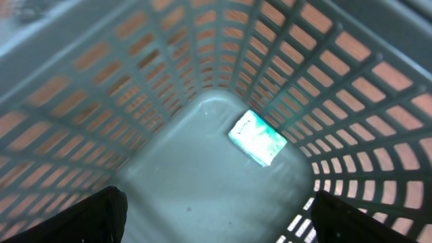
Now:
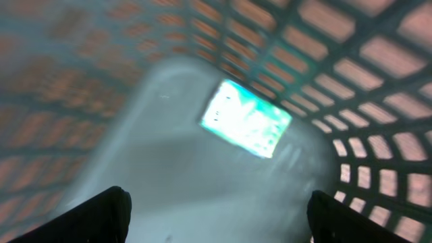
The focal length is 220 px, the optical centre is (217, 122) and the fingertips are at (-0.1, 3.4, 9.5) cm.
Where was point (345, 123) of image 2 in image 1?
[319, 149]
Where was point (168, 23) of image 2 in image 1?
[222, 70]
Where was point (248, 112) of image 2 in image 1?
[260, 132]
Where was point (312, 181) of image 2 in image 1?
[294, 190]
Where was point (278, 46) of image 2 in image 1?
[285, 95]
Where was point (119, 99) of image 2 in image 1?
[177, 110]
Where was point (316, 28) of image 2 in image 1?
[304, 89]
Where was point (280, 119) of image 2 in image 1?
[279, 141]
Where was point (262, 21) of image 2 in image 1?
[278, 80]
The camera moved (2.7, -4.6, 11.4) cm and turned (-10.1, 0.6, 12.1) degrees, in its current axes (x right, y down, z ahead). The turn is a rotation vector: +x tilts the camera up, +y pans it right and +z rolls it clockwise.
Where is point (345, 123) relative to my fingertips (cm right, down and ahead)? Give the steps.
Same point in image 1: (319, 149)
Lens distortion: small
Corrected for the turn = (319, 149) rotated by (10.1, -0.6, -12.1) degrees = (316, 89)
Disparity in y = 89 - 123 = -34 px
Pixels from centre = 89 - 122 = -33 px
Depth = (focal length * move down - pixels from centre * move ahead) / disparity = (220 * (-4.6) - (-33) * 11.4) / (-34) = (-1012 - (-376.2)) / (-34) = -635.8 / (-34) = 18.7 cm
Right of the camera = (x - centre x) * depth / focal length = (345 - 217) * 18.7 / 220 = 10.9 cm
Down from the camera = (y - centre y) * depth / focal length = (123 - 122) * 18.7 / 220 = 0.1 cm
From the fingertips = (right, down, depth) - fingertips = (10.9, 0.1, 18.7) - (-0.1, 3.4, 9.5) = (11.0, -3.3, 9.2) cm
Between the fingers? no
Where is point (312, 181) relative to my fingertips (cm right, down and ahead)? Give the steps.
Same point in image 1: (294, 190)
Lens distortion: small
Corrected for the turn = (294, 190) rotated by (10.1, -0.6, -12.1) degrees = (297, 133)
Disparity in y = 133 - 181 = -48 px
Pixels from centre = 133 - 122 = 11 px
Depth = (focal length * move down - pixels from centre * move ahead) / disparity = (220 * (-4.6) - 11 * 11.4) / (-48) = (-1012 - 125.4) / (-48) = -1137.4 / (-48) = 23.7 cm
Right of the camera = (x - centre x) * depth / focal length = (312 - 217) * 23.7 / 220 = 10.2 cm
Down from the camera = (y - centre y) * depth / focal length = (181 - 122) * 23.7 / 220 = 6.4 cm
From the fingertips = (right, down, depth) - fingertips = (10.2, 6.4, 23.7) - (-0.1, 3.4, 9.5) = (10.3, 3.0, 14.2) cm
Between the fingers? no
